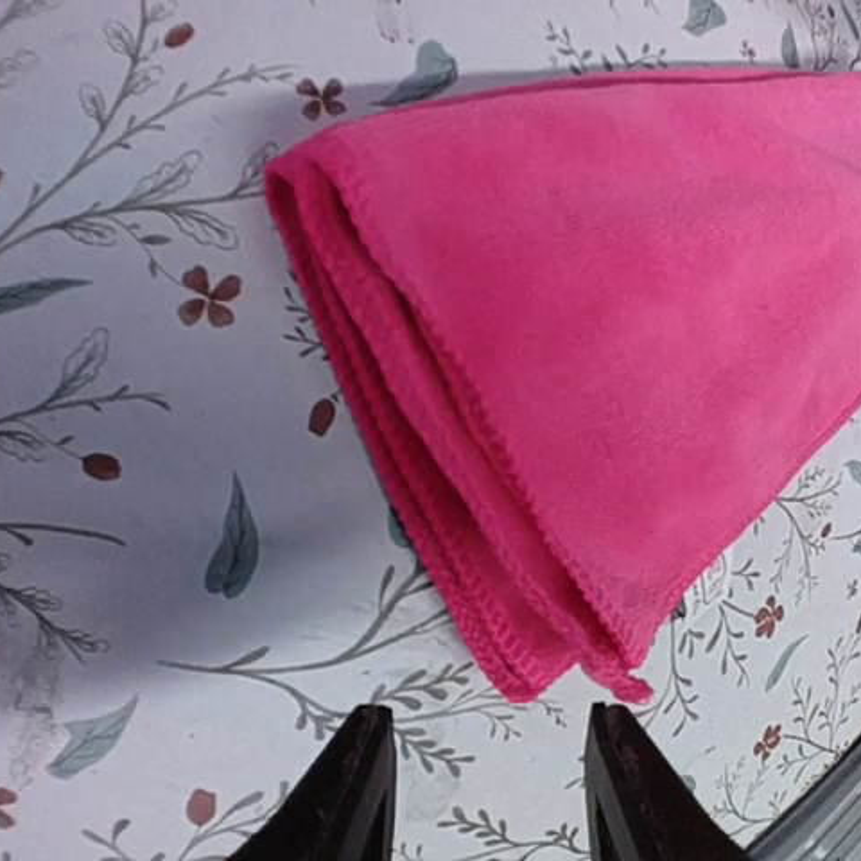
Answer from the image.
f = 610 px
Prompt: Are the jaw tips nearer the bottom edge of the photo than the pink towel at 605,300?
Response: Yes.

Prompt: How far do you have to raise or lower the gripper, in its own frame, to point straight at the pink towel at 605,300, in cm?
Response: Up: 5.2 centimeters.

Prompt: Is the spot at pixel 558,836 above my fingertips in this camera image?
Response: No.

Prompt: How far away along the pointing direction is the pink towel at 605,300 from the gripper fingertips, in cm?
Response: 7.9 centimeters.

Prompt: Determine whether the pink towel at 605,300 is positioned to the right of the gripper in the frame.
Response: Yes.

